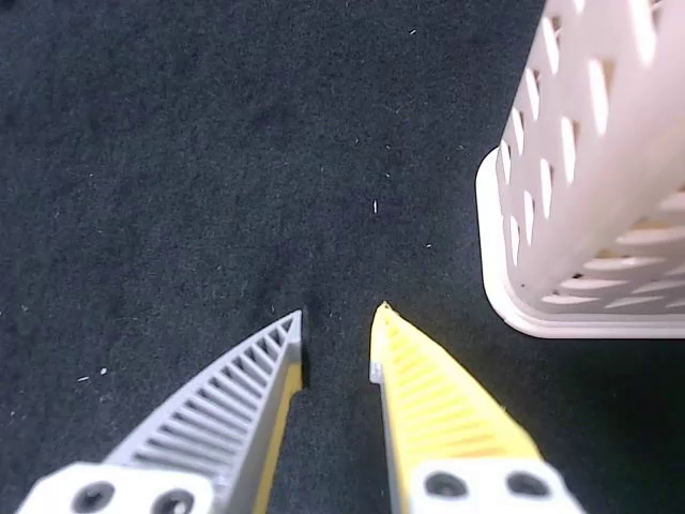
<question>I want to know how far the surface at x=248, y=88 is from the camera.</question>
<answer>20.7 cm.</answer>
<question>I want to know how far the surface at x=194, y=487 is from the camera.</question>
<answer>7.1 cm.</answer>
<question>I want to know how far the surface at x=492, y=51 is from the camera.</question>
<answer>20.2 cm.</answer>
<question>I want to know how far the surface at x=365, y=262 is from the camera.</question>
<answer>17.3 cm.</answer>
<question>I want to know how far the surface at x=179, y=406 is from the camera.</question>
<answer>9.7 cm.</answer>
<question>I want to know how far the surface at x=567, y=56 is from the camera.</question>
<answer>9.0 cm.</answer>
